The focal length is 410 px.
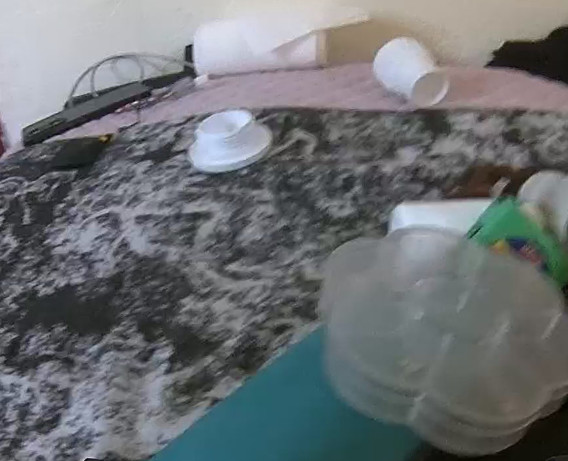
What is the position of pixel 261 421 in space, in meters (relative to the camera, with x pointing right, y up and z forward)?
(-0.008, -0.062, 0.143)

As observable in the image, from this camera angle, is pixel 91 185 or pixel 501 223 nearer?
pixel 501 223

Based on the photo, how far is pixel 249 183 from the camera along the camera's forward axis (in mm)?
322

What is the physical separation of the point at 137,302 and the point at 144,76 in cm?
51.2

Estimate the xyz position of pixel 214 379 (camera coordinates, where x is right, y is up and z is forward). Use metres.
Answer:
(-0.031, -0.063, 0.192)

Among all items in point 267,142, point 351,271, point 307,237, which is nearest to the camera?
point 351,271

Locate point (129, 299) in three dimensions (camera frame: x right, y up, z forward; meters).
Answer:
(-0.084, -0.035, 0.241)

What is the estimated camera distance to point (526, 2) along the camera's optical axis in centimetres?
53.6

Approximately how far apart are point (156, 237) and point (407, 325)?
7.47 inches

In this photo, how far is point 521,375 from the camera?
0.129 metres

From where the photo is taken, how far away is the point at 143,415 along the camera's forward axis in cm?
17.9

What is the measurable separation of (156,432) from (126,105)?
0.448 m

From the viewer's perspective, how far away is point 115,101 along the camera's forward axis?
533 mm

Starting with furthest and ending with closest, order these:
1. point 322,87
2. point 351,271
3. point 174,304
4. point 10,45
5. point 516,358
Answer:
point 10,45, point 322,87, point 174,304, point 351,271, point 516,358

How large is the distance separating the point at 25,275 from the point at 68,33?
0.506 m

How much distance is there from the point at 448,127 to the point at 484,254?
0.760 feet

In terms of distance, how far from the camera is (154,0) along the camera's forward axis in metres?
0.589

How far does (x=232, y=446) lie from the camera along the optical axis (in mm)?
136

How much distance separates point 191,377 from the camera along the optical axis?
0.194 meters

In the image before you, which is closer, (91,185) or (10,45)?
(91,185)

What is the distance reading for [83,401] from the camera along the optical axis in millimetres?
187

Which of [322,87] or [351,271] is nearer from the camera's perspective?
[351,271]
